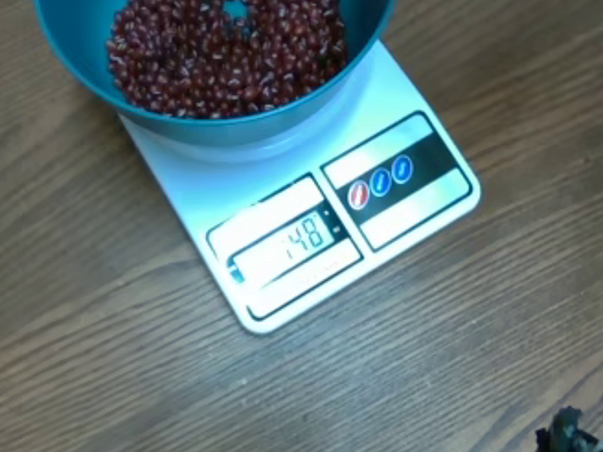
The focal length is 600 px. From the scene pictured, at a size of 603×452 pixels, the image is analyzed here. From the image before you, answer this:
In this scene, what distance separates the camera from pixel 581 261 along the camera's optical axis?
0.34 m

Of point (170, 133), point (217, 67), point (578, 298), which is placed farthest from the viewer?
point (578, 298)

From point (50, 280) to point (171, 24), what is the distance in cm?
15.7

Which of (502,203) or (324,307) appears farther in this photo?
(502,203)

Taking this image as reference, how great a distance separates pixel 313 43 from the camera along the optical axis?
0.32 metres

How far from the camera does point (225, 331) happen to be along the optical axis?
324mm

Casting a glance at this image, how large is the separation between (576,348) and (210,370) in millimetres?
198

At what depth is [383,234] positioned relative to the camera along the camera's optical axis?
1.075 ft

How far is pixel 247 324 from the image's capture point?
31.1cm

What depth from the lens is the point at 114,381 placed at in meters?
0.31

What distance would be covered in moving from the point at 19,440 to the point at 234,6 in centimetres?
26.3

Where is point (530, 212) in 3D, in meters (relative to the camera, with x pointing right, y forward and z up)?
(0.130, 0.351, 0.008)

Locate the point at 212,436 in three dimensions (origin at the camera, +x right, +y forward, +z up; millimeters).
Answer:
(-47, 308, -111)

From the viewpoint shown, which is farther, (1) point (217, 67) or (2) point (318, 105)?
(1) point (217, 67)

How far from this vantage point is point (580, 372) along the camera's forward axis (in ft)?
1.07

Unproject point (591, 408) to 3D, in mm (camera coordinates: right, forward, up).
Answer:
(152, 321, -96)

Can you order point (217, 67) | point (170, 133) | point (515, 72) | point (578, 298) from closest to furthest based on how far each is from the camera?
1. point (170, 133)
2. point (217, 67)
3. point (578, 298)
4. point (515, 72)

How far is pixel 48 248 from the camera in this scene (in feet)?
1.10

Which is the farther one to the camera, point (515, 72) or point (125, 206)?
point (515, 72)

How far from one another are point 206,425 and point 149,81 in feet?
0.60

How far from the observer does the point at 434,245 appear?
34.3 cm

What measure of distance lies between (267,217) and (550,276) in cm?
16.1

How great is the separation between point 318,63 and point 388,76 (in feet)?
0.17
